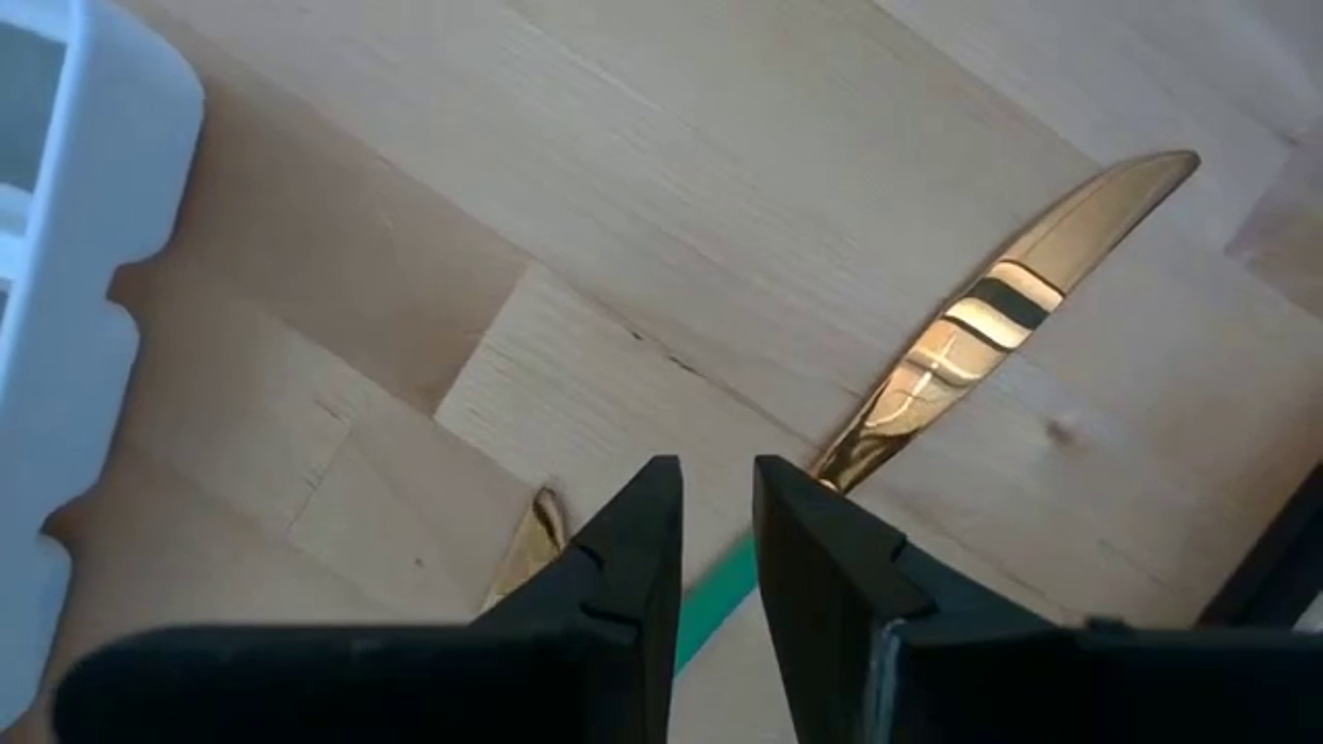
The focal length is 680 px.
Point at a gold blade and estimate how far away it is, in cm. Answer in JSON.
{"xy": [1049, 257], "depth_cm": 16.3}
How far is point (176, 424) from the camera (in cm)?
16.9
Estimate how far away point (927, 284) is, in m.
0.164
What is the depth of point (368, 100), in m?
0.162
